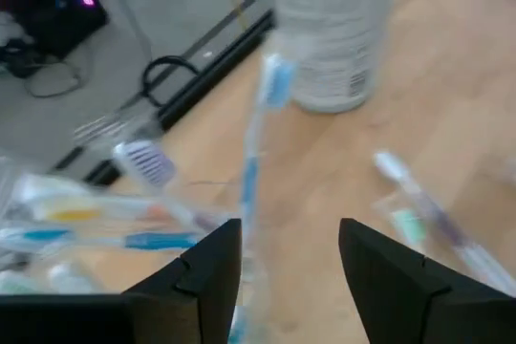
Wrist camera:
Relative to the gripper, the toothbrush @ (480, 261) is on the right.
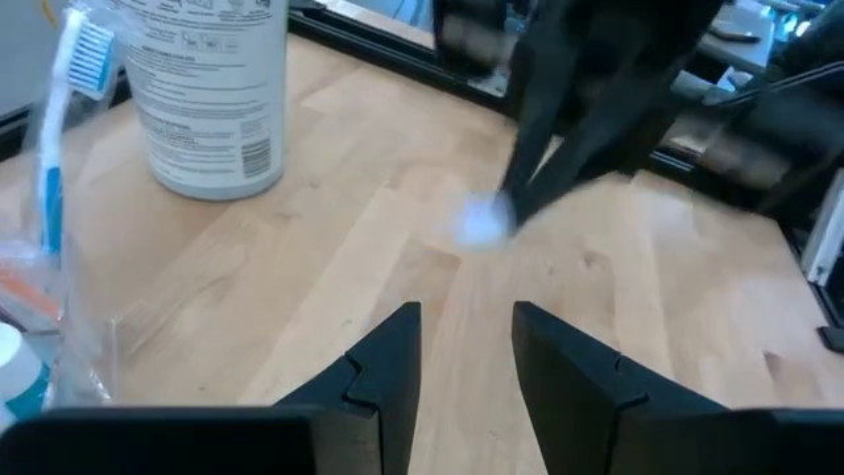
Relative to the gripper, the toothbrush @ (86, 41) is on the left.
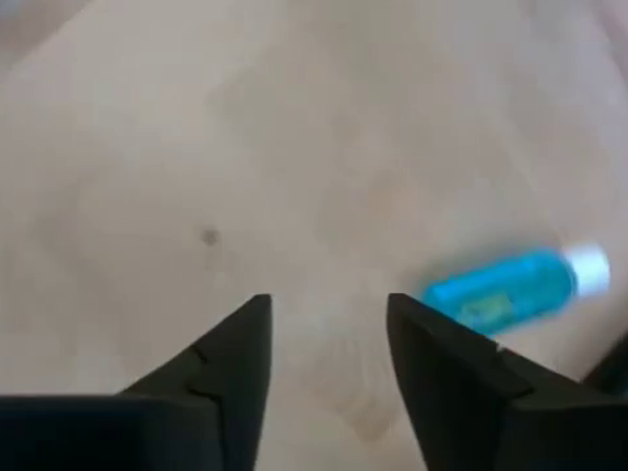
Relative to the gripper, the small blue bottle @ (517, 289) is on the right.
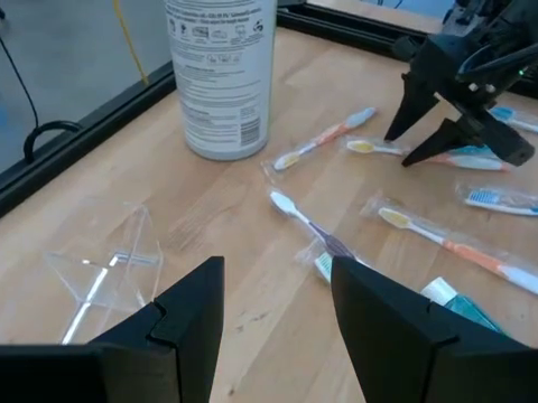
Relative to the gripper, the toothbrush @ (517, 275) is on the right.
